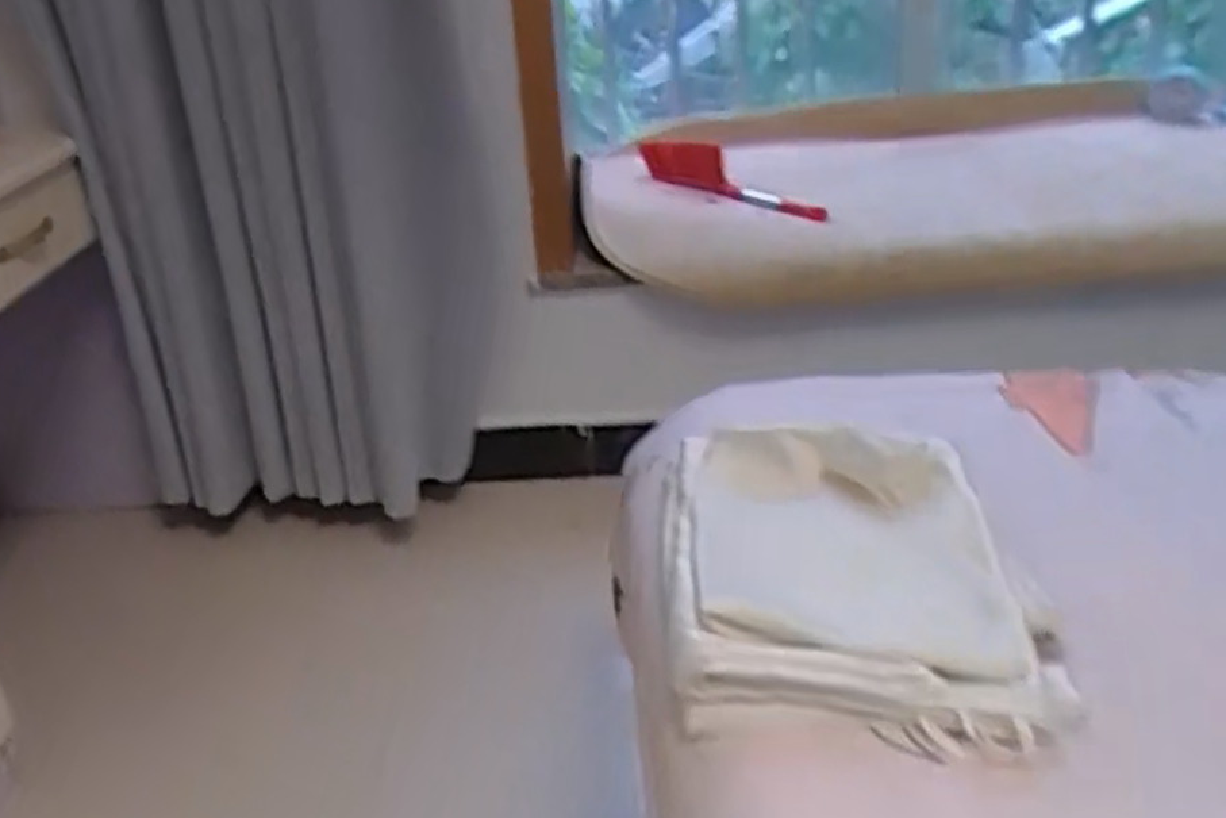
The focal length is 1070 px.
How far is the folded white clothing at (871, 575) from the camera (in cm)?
73.2
